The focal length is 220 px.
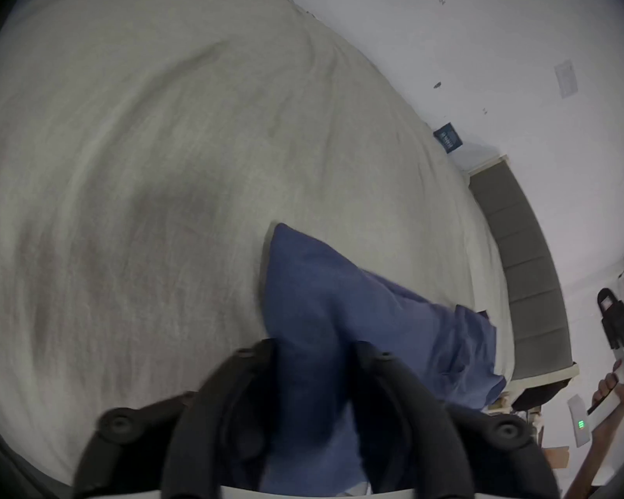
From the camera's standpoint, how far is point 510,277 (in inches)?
27.26

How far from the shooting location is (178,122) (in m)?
0.116

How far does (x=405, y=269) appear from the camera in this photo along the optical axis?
0.789 ft

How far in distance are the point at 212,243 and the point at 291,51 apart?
31.1 centimetres

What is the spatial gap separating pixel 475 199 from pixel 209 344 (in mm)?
1317

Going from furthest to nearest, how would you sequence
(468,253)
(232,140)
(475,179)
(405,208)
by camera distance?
(475,179) > (468,253) > (405,208) > (232,140)

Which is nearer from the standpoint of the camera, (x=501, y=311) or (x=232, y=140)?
(x=232, y=140)

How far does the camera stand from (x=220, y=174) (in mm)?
129

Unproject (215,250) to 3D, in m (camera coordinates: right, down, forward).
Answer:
(-0.053, 0.001, 0.115)

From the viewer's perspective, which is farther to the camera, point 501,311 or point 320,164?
point 501,311

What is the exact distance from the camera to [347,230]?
0.194 meters

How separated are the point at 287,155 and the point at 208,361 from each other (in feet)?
0.522

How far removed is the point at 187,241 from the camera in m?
0.106

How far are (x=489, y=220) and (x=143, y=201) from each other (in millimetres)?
1249

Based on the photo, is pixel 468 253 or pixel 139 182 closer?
pixel 139 182

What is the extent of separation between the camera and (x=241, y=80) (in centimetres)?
16.3

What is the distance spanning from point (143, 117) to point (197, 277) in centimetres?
11.1

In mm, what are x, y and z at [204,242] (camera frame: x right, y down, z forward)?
(-59, -4, 112)

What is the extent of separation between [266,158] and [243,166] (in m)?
0.024

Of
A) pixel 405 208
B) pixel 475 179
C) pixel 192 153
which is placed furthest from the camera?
pixel 475 179

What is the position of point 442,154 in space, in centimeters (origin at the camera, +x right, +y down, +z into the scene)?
(55.7, -40.8, 79.0)

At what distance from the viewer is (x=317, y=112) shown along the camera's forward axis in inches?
8.78

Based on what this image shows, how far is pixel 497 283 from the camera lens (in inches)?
26.25
